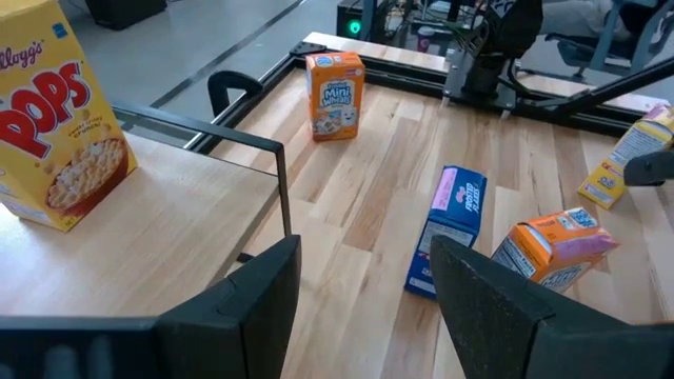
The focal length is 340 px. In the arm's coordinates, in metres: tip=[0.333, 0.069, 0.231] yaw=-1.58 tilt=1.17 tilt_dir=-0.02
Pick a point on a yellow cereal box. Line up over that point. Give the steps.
Yellow cereal box: pixel (66, 156)
Where the gripper would land: below the picture
Offset right in the picture ≈ -0.179 m
Offset up in the picture ≈ 0.099 m
Picture right, in the arm's axes = (cos(yaw), sin(yaw)) = (cos(-1.58), sin(-1.58)) = (-0.009, -1.000)
Picture up, in the arm's axes = (-sin(yaw), cos(yaw)) = (1.000, -0.009)
Move = offset right × picture right + offset up × picture up = -0.179 × (-0.009, -1.000) + 0.099 × (1.000, -0.009) = (0.101, 0.178) m
New position = tip + move = (0.333, 0.069) + (0.101, 0.178) = (0.434, 0.247) m
Distance to move = √(0.101² + 0.178²) = 0.205 m
Lined up to begin with (within 0.02 m)? 0.205 ≥ 0.02, so no
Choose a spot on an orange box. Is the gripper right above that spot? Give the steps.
Orange box: pixel (555, 245)
Where the gripper would land: below the picture
Offset right in the picture ≈ 0.157 m
Offset up in the picture ≈ 0.095 m
Picture right, in the arm's axes = (cos(yaw), sin(yaw)) = (cos(-1.58), sin(-1.58)) = (-0.009, -1.000)
Picture up, in the arm's axes = (-sin(yaw), cos(yaw)) = (1.000, -0.009)
Move = offset right × picture right + offset up × picture up = 0.157 × (-0.009, -1.000) + 0.095 × (1.000, -0.009) = (0.094, -0.158) m
New position = tip + move = (0.333, 0.069) + (0.094, -0.158) = (0.427, -0.089) m
Distance to move = √(0.094² + (-0.158)²) = 0.184 m
Lined up (within 0.02 m)? 0.184 ≥ 0.02, so no
